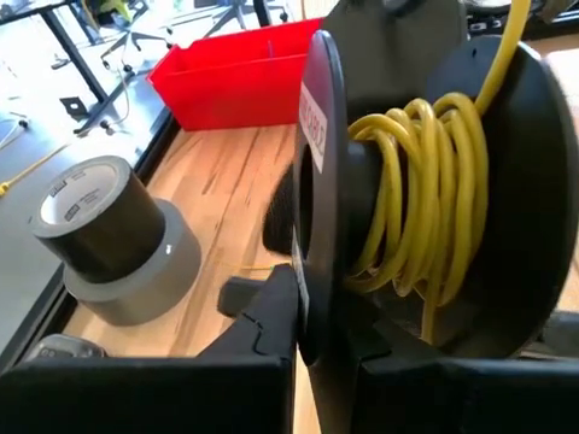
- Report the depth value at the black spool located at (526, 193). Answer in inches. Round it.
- about 4 in
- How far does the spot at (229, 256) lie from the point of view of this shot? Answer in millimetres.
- about 416 mm
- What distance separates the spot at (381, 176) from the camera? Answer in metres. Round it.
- about 0.10 m
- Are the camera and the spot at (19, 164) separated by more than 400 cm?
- no
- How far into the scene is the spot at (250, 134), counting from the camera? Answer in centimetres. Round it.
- about 57 cm
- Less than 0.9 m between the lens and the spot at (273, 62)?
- yes
